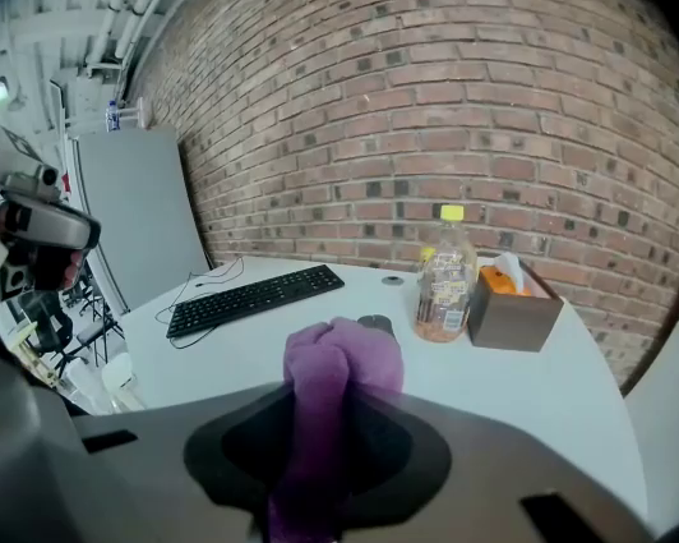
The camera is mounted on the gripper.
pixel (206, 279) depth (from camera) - 25.8 inches
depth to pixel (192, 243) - 34.5 inches
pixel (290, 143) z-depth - 22.5 inches
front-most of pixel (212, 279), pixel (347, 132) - pixel (347, 132)
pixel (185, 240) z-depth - 33.2 inches
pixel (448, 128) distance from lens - 15.0 inches
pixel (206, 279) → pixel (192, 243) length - 15.7 inches
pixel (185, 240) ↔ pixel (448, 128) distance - 46.5 inches
